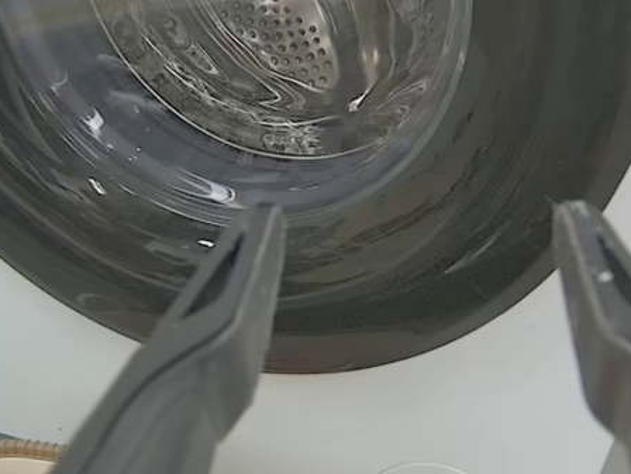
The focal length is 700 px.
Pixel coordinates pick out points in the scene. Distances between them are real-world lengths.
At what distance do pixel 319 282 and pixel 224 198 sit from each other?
0.089m

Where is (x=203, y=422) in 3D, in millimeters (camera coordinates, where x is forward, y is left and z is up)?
(91, 14, -23)

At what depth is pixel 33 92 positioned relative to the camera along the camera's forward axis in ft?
1.589

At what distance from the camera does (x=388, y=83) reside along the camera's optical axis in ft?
1.440

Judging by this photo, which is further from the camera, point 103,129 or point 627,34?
point 103,129

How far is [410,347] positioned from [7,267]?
13.16 inches

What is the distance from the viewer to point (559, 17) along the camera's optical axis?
327 mm

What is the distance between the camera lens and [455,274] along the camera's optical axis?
0.417 m

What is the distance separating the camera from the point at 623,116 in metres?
0.329

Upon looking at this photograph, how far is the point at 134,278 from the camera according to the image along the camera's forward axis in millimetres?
504

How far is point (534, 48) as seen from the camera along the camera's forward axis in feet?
1.127

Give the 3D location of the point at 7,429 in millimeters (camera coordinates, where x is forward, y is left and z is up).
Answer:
(714, 289, -180)

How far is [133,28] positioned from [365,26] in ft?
0.541

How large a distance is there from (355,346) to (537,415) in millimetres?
154

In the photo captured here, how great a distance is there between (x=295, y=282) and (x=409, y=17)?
186 millimetres

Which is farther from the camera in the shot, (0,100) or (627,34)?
(0,100)

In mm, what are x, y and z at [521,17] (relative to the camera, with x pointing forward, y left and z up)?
(340, -105, 113)

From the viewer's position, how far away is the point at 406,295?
1.443 ft

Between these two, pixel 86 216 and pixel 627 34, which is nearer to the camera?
pixel 627 34

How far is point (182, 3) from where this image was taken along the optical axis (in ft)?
1.545

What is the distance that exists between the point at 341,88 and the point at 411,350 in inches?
7.03
